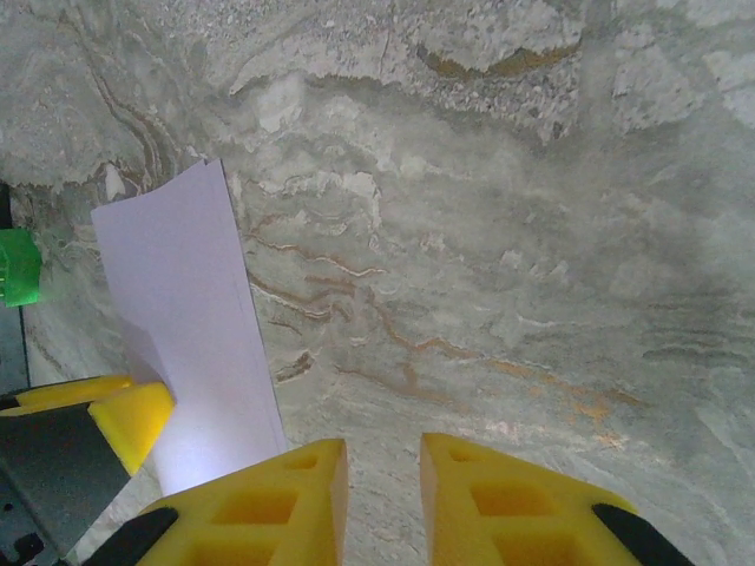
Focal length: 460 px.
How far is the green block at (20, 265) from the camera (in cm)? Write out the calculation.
Physical size ≈ 5.5 cm
Opposite edges: (20, 229), (20, 304)
Size in pixels = 304 − 229 = 75 px
Distance = focal length × physical size ÷ size in pixels = 460 × 5.5 ÷ 75 = 33.7 cm
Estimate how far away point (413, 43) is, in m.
0.118
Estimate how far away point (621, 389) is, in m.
0.101
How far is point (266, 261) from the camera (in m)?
0.170
